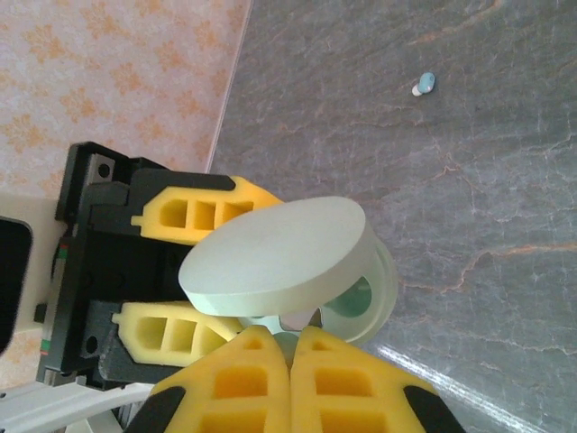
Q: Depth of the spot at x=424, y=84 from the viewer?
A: 0.389 m
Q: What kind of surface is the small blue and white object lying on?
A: A grey marble-patterned surface
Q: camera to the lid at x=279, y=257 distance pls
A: 0.089 m
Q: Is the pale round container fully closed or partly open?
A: Partly open
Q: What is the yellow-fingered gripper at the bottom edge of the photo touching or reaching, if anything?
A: Its finger tips are at the near edge of the pale round container.
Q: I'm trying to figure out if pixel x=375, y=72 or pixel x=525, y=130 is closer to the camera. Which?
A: pixel x=525, y=130
